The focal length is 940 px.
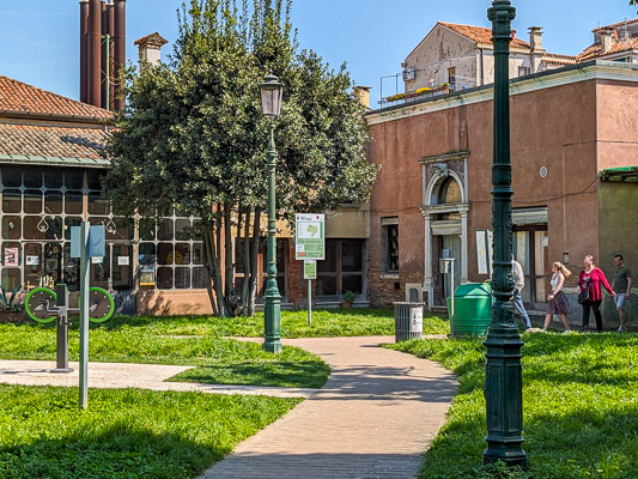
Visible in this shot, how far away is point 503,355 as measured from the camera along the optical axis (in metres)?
7.06

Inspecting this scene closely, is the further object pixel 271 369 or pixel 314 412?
pixel 271 369

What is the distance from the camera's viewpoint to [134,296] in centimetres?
2611

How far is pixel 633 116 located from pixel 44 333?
50.2 feet

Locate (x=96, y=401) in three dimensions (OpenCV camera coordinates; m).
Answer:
(-2.52, 1.83, 10.64)

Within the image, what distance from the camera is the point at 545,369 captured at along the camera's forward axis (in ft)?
41.3

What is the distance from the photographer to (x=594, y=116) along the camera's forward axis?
23494mm

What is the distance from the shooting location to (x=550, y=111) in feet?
81.1

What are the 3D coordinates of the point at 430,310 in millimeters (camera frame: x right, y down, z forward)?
(3437, 2199, 29005)

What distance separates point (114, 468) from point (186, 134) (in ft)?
51.1

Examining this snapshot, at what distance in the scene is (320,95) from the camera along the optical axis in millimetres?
24313

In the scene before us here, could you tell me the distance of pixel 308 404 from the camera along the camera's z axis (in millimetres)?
11391

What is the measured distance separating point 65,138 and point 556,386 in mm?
18781

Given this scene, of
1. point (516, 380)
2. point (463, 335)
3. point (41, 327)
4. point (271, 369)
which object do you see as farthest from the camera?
point (41, 327)

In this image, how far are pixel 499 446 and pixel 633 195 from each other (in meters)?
18.3

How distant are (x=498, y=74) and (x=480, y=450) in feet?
10.3

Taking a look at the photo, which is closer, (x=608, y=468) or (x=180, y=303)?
(x=608, y=468)

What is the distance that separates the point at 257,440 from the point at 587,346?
287 inches

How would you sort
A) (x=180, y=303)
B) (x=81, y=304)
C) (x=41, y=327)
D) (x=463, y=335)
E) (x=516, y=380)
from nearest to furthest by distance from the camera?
(x=516, y=380) < (x=81, y=304) < (x=463, y=335) < (x=41, y=327) < (x=180, y=303)

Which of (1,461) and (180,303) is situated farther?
(180,303)

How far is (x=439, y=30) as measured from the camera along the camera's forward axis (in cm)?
4536

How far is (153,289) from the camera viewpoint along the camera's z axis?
2650cm

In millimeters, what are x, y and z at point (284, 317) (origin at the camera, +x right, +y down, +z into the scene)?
(-925, 2089, 25050)
